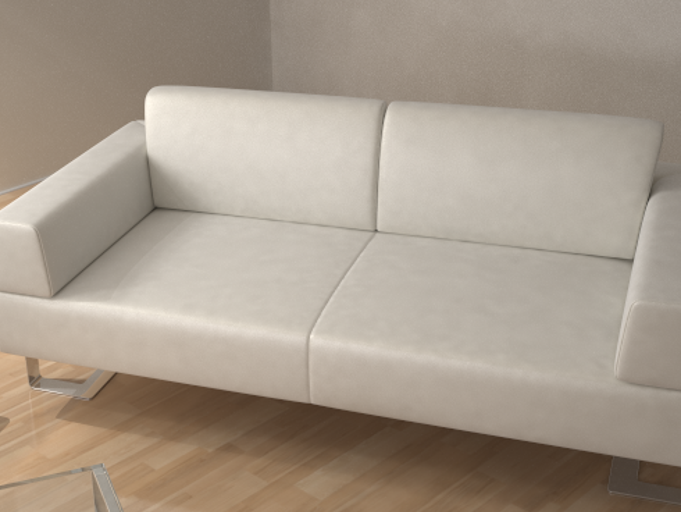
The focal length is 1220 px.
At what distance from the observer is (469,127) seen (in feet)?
10.8

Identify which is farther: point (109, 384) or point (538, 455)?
point (109, 384)

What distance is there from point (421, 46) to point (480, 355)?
2.59m

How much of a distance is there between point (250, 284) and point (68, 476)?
74 centimetres

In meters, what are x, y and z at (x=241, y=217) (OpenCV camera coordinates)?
(-0.29, -0.11, 3.54)

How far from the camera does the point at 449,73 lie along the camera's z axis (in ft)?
16.8

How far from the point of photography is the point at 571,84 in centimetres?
474

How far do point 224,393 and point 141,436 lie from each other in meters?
0.30

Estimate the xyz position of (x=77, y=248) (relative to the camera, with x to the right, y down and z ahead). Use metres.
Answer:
(-0.70, -0.02, 3.20)

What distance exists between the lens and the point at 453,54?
16.6 feet

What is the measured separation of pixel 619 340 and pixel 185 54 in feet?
10.3

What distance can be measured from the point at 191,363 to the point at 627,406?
104cm

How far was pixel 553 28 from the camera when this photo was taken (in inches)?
185

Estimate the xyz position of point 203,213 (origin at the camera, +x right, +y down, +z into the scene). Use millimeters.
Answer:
(-404, -125, 3577)

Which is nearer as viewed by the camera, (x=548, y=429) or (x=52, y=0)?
(x=548, y=429)

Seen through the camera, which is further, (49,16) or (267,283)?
(49,16)

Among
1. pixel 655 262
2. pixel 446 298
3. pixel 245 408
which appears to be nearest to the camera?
pixel 655 262

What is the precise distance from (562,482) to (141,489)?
1.02 m

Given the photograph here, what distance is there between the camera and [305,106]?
3436mm

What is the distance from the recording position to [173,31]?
17.3ft

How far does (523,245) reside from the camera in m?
3.32

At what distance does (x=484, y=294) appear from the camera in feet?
10.0

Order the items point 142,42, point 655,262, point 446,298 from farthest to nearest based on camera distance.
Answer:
point 142,42, point 446,298, point 655,262
